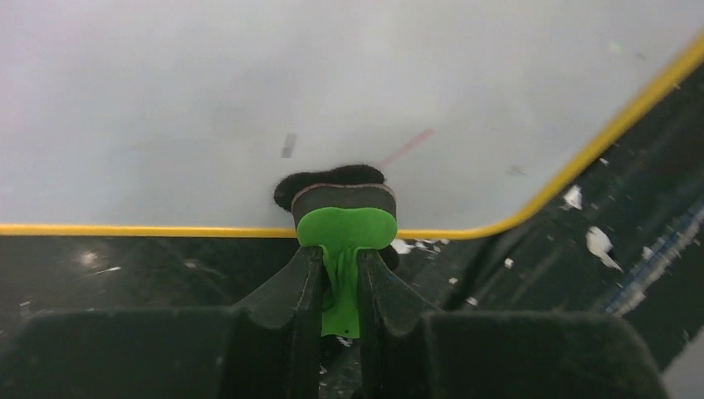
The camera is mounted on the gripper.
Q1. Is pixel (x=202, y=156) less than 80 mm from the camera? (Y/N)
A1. N.

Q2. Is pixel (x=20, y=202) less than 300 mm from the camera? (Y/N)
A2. Y.

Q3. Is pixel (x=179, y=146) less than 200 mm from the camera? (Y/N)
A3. Y.

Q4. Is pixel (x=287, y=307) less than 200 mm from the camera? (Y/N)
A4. Y.

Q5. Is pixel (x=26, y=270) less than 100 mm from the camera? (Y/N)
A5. N.

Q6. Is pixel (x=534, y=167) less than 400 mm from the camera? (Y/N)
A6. Y.

